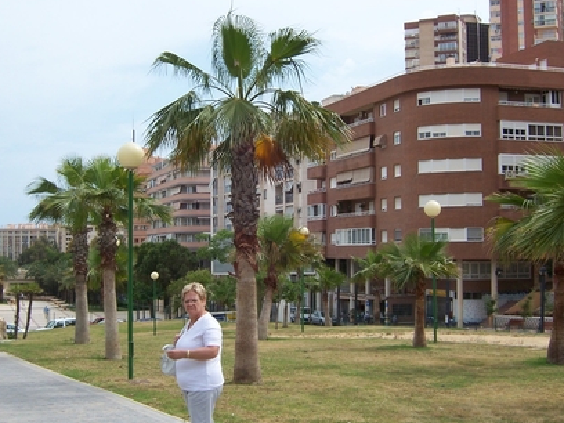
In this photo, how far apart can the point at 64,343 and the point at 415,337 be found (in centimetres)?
1123

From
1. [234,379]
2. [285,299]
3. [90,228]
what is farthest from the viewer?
[285,299]

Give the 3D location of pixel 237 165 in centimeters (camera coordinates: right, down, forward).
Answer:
(-78, -81, 1441)

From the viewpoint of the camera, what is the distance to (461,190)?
2031 inches

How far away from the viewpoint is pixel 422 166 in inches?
2072

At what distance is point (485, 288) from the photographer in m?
54.6

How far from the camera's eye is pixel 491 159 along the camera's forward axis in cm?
5185

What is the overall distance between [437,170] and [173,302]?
29591 millimetres

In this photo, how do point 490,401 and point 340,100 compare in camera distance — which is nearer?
point 490,401

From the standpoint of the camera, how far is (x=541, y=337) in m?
27.5

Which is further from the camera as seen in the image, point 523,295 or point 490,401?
point 523,295

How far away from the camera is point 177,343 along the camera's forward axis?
22.3ft

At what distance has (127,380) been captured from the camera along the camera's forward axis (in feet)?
47.9

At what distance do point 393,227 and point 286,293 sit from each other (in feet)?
28.7

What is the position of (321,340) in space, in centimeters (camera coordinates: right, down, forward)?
(121, 397, 2561)

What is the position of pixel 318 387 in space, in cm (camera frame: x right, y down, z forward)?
(59, 284, 1343)

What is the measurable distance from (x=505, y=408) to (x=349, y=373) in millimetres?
4648

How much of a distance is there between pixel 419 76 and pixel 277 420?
45.3 meters

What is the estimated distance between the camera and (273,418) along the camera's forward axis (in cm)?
1029

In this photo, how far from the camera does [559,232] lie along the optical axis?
1112 centimetres

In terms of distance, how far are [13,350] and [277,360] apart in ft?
28.3

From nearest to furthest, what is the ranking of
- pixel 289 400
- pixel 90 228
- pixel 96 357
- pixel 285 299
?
pixel 289 400
pixel 96 357
pixel 90 228
pixel 285 299
